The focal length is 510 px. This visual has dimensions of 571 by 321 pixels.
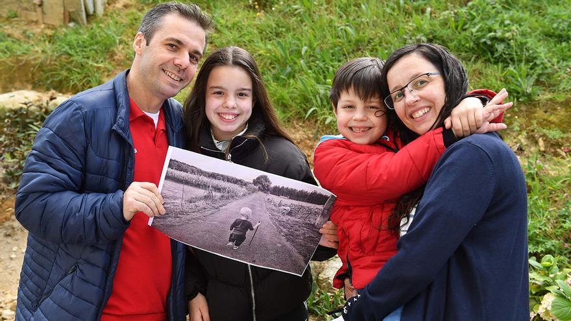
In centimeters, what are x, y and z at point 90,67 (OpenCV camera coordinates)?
(-241, -115, 633)

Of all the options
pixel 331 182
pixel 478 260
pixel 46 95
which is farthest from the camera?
pixel 46 95

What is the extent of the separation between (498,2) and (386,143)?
408 cm

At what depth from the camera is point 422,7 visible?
572cm

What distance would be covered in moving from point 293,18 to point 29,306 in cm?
464

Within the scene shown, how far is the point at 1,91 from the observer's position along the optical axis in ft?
21.1

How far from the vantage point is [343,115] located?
2.12m

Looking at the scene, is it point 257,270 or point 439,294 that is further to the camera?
point 257,270

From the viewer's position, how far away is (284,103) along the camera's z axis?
5168mm

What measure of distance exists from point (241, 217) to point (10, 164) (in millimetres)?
4230

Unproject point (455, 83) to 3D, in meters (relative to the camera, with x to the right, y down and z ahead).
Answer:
(0.60, -0.27, 1.82)

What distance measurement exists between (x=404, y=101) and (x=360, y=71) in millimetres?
293

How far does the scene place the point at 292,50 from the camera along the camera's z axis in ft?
18.4

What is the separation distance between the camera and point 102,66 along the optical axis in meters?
6.38

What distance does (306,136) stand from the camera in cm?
495

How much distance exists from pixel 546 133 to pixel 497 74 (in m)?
0.73

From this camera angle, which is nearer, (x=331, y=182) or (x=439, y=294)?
(x=439, y=294)

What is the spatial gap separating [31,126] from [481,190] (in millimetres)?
5175

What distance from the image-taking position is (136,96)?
231cm

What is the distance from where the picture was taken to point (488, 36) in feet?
16.2

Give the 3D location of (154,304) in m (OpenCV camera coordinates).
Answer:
(-0.57, 0.63, 2.23)

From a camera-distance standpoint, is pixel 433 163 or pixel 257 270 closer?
pixel 433 163

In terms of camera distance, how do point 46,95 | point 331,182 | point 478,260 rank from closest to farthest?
point 478,260 → point 331,182 → point 46,95
